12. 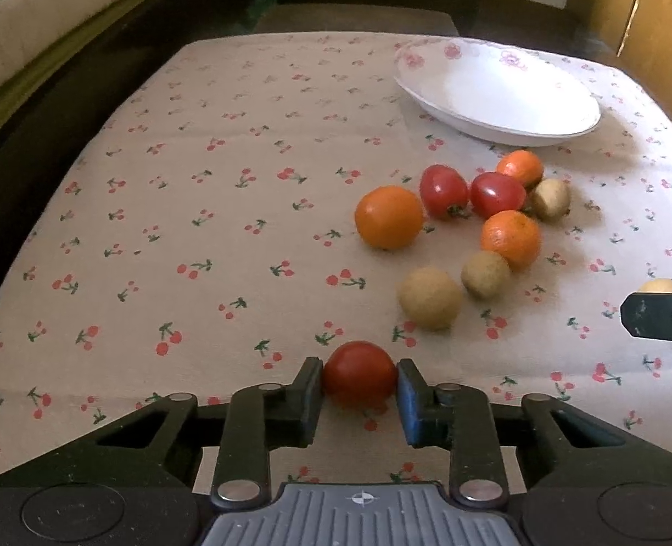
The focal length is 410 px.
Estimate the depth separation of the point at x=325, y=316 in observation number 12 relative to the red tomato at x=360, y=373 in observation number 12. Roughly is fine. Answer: Roughly 6 cm farther from the camera.
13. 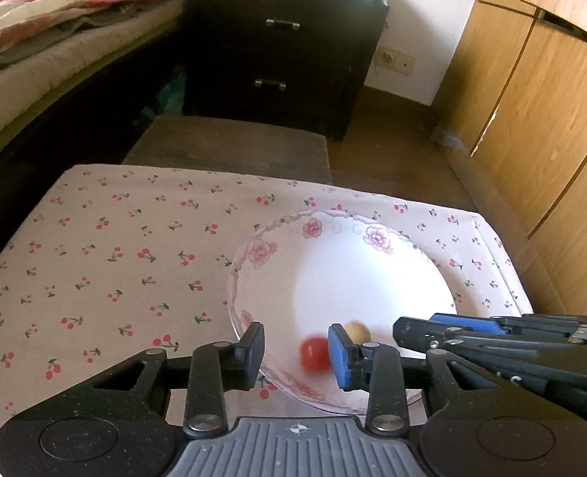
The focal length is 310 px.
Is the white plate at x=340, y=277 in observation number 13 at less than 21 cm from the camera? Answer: no
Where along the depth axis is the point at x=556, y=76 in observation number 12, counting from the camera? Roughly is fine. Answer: The point at x=556, y=76 in observation number 12 sits about 33 cm away.
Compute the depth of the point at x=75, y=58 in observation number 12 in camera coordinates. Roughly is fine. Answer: The camera is 29 cm from the point at x=75, y=58 in observation number 12.
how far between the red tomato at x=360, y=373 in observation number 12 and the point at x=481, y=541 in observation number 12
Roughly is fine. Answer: 10 cm
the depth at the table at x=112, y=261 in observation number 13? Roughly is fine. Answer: It's about 24 cm away.
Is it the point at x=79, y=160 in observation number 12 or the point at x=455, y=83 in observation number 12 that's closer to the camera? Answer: The point at x=79, y=160 in observation number 12 sits closer.
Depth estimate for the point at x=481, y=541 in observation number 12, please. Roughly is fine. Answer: 5 cm.
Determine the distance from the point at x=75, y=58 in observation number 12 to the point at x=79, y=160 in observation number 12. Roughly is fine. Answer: Around 12 cm.
